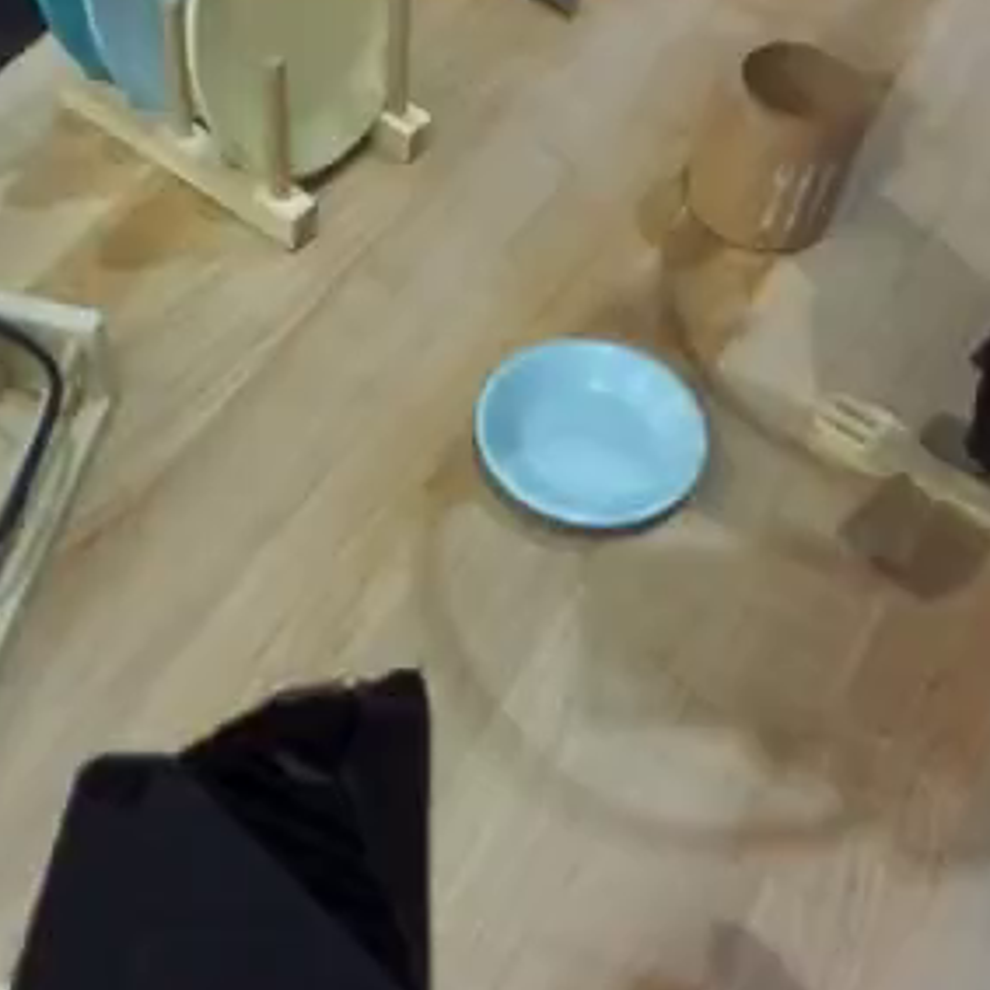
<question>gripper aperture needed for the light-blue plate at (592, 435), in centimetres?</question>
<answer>Around 8.1 centimetres.</answer>
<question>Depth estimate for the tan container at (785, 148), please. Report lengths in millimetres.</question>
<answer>Around 458 millimetres.</answer>
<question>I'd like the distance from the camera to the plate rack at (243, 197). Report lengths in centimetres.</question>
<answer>Around 47.6 centimetres.</answer>
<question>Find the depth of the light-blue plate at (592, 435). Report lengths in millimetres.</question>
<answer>Around 442 millimetres.</answer>
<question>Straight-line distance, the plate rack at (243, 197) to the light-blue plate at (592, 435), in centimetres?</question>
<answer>Around 16.1 centimetres.</answer>
